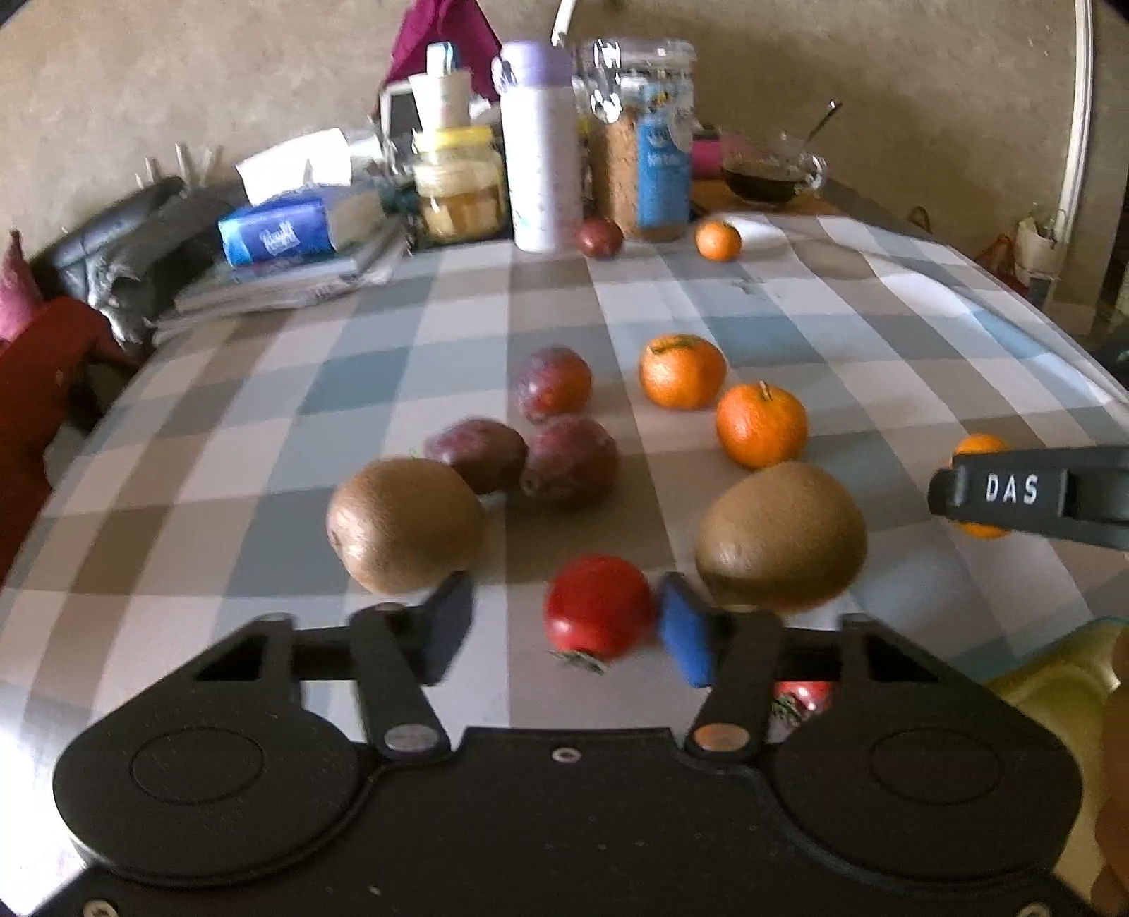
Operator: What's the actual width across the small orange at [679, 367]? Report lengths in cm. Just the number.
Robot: 4.3
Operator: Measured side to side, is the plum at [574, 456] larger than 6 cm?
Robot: No.
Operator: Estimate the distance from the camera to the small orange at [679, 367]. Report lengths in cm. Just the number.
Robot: 24.3
